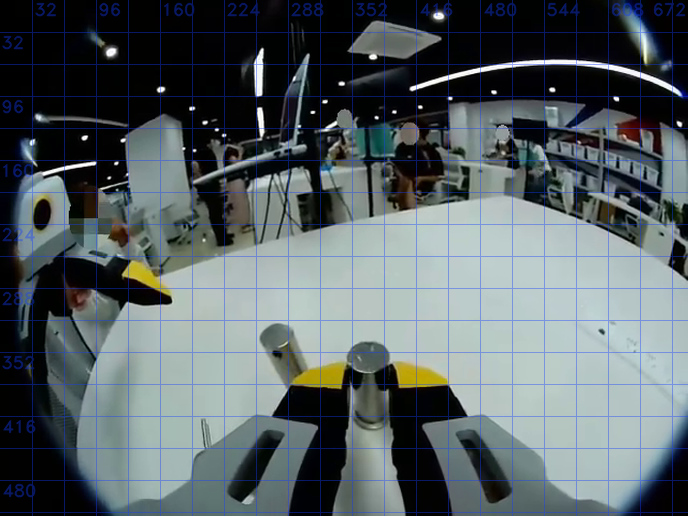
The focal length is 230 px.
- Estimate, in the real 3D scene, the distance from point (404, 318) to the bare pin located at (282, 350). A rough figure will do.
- Approx. 132 mm
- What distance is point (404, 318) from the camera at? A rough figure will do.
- Approx. 208 mm
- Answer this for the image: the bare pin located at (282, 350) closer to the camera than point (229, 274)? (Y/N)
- Y
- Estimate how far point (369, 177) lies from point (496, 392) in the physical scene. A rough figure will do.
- Approx. 1683 mm
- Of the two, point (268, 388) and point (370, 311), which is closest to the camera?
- Point (268, 388)
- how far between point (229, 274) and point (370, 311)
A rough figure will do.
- Approx. 235 mm
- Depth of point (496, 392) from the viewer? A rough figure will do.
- Approx. 121 mm
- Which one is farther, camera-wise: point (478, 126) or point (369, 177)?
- Point (478, 126)
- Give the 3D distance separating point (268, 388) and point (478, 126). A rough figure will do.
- Approx. 6261 mm
